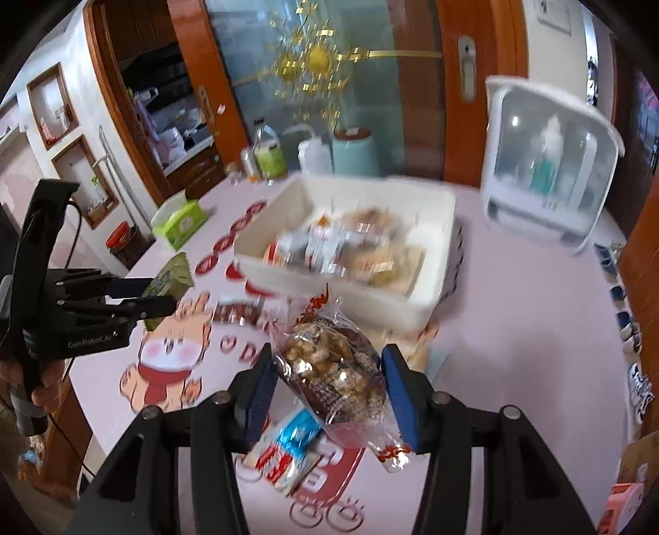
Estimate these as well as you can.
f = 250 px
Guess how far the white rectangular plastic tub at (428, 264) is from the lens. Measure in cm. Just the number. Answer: 39.0
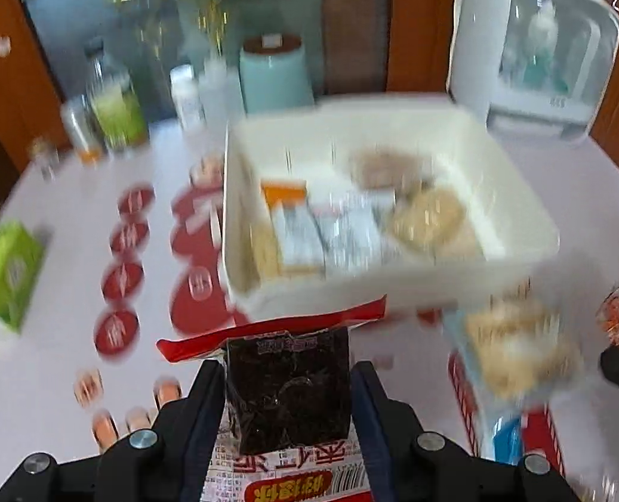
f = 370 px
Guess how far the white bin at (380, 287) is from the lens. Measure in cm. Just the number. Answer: 29.6
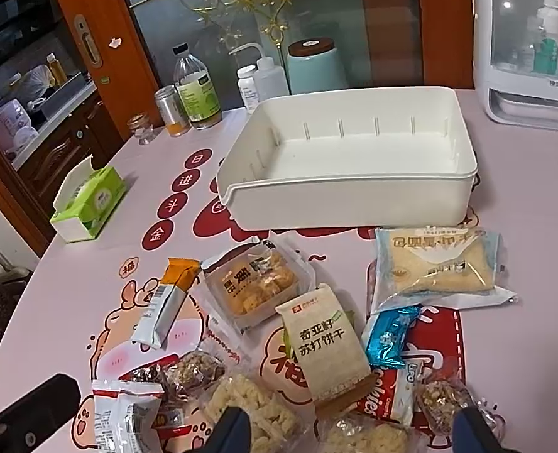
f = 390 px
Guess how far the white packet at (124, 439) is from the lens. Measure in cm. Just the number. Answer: 29.7
